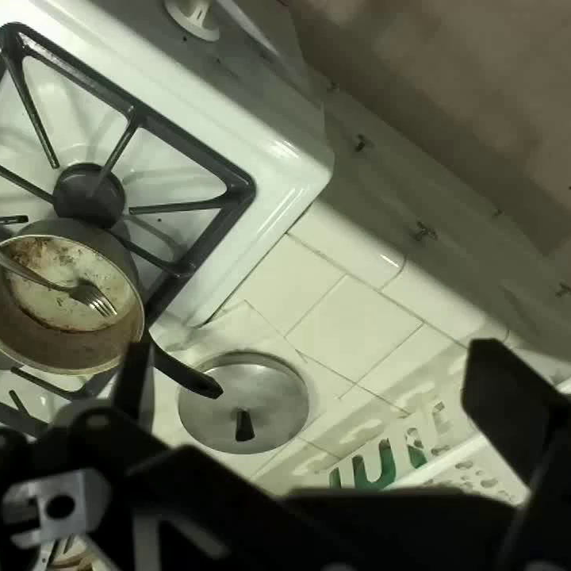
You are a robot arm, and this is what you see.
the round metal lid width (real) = 0.15 metres
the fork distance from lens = 0.59 metres
